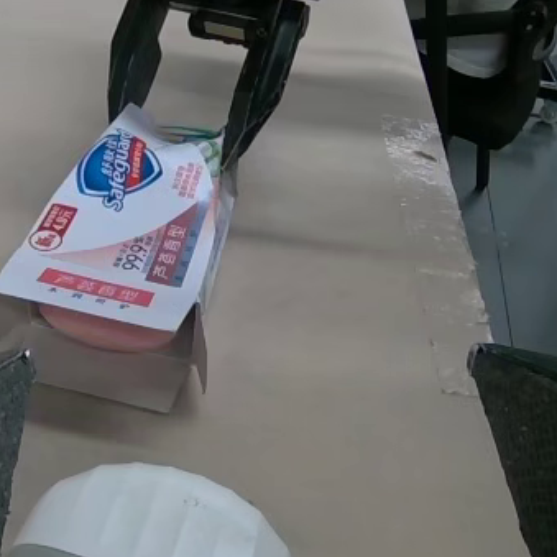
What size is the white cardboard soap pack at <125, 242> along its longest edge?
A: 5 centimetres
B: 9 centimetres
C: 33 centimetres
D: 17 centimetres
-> B
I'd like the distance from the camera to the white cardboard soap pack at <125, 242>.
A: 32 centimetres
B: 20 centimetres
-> B
